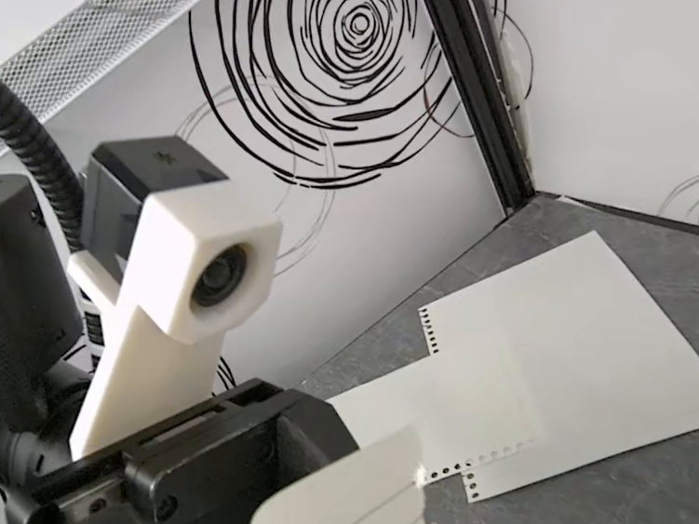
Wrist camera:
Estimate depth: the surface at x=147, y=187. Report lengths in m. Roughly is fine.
Estimated at 0.14 metres.
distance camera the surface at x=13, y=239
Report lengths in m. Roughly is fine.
The camera is 0.19 metres from the surface at x=13, y=239.
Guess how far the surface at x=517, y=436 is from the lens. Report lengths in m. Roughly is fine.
About 0.48 metres.
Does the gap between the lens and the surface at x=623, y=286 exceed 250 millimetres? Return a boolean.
true
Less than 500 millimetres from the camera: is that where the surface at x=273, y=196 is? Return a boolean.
false
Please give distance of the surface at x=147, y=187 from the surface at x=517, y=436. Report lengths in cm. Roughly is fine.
~41 centimetres
